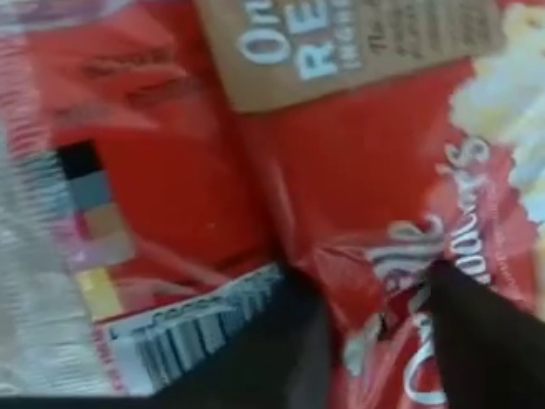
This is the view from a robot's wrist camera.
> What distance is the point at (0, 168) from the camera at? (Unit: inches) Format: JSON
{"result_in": 3.1}
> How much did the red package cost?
Can't tell from the photo.
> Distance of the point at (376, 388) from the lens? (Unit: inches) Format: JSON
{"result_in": 3.9}
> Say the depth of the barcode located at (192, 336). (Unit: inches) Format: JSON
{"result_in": 3.6}
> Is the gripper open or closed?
It looks partly open, with a gap between its two dark fingers.
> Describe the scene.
A close, blurry view shows shiny red packaging with white lettering, a brown label and a picture of popcorn. On the left are a column of colored squares, a barcode and a clear, crinkled plastic edge. Two dark gripper fingers reach in from the bottom.
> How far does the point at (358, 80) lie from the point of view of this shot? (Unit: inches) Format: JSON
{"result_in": 3.0}
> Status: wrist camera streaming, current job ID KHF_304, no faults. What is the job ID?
KHF_304
